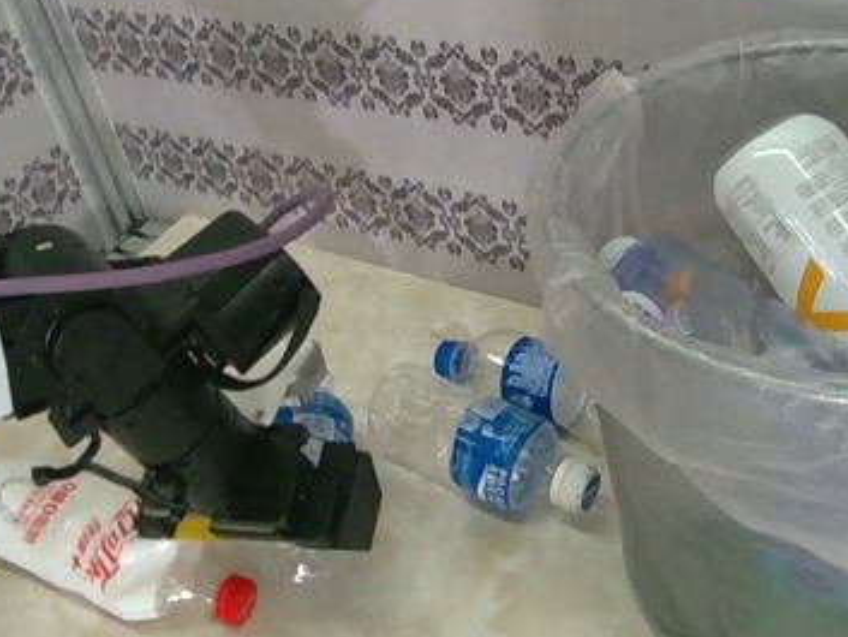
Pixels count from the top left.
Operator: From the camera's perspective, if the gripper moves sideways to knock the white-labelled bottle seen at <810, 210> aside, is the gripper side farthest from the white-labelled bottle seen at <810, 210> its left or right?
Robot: Left
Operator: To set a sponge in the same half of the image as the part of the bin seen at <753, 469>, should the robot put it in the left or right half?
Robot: Right
